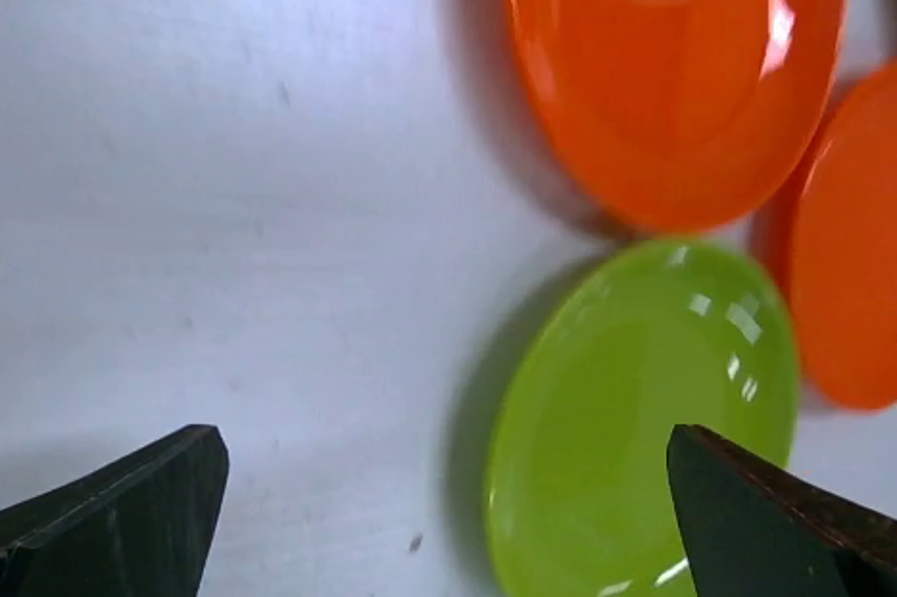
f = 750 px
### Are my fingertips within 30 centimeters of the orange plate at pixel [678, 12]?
Yes.

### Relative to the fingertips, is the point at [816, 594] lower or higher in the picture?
Lower.

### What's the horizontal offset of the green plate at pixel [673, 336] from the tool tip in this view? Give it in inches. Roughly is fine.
Right 3 inches.

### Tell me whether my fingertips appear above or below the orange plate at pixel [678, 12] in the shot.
Below.

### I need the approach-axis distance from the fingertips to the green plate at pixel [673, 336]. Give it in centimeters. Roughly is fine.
9 centimeters.

